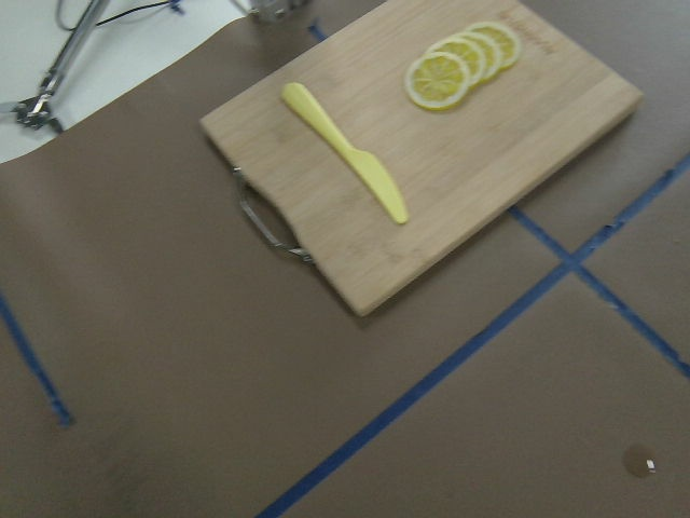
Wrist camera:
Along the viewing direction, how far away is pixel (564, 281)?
Looks like 40.5 cm.

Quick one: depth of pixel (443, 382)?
Looks like 38.3 cm.

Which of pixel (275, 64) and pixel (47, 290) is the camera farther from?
Probably pixel (275, 64).

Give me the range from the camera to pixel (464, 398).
Somewhere near 37.7 cm.

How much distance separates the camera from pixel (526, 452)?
36.1 cm, roughly.

